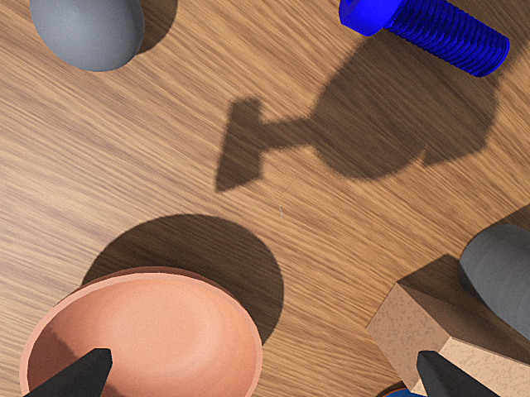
Operator question: is the bowl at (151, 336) to the gripper's left in this view? Yes or no? yes
How far does the box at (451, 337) lie from the point of view of this shot? Answer in cm. Round it. Write numbers in words. seventeen centimetres
How far does the hand have to reach forward to get level with the bolt? Answer in cm. Round it. Write numbers in words. seven centimetres
Would the hand remain short of the bowl following a 15 centimetres forward move along its axis? Yes or no? no
For the fingers to point straight at the ball, how much horizontal and vertical travel is needed? Answer in cm. Round it. Write numbers in words. left six centimetres; up nine centimetres
Determine if the end effector, advanced 6 centimetres along its pointing direction, would still be short of the ball. Yes or no? no
Shift needed to aim at the bolt, excluding any forward motion? Answer in cm. Round it. Write numbers in words. right seven centimetres; up ten centimetres
fingertips to the spot at (347, 279), forward component along the gripper's pointing direction only? Answer in cm. Round it. Write numbers in words. ten centimetres
